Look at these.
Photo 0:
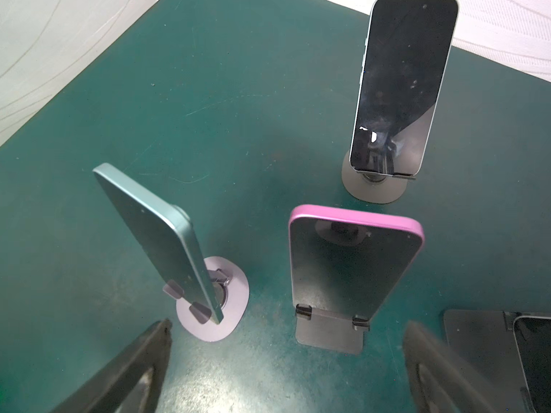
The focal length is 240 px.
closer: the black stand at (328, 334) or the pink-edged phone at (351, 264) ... the pink-edged phone
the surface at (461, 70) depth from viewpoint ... 13.5 in
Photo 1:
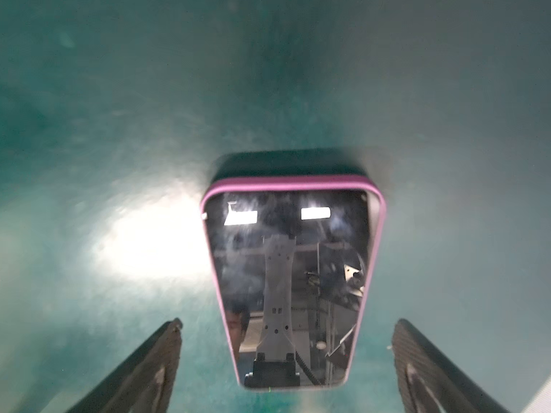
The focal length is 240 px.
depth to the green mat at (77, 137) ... 3.5 in
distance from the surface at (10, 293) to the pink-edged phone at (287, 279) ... 5.3 in
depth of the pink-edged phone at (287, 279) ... 4.5 in
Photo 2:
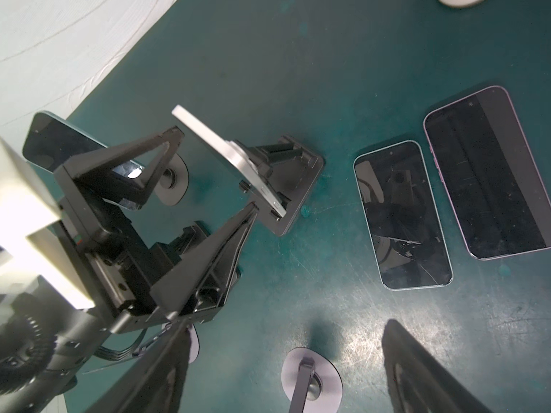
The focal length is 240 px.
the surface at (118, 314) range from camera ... 5.8 in
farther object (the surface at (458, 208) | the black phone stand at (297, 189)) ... the black phone stand at (297, 189)
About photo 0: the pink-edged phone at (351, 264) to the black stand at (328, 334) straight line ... 5.4 in
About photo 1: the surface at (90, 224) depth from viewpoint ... 4.2 in
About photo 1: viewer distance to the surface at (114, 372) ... 2.8 in
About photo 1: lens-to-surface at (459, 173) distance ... 3.8 in
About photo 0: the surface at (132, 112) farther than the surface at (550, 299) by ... 6.6 in
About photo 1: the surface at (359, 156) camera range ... 3.7 in
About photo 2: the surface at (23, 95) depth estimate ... 19.3 in
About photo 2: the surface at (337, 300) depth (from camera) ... 12.0 in
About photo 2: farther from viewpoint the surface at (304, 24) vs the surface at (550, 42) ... the surface at (304, 24)
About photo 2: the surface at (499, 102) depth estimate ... 8.4 in
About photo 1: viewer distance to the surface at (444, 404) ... 2.5 in
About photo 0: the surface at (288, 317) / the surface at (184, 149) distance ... 10.5 in
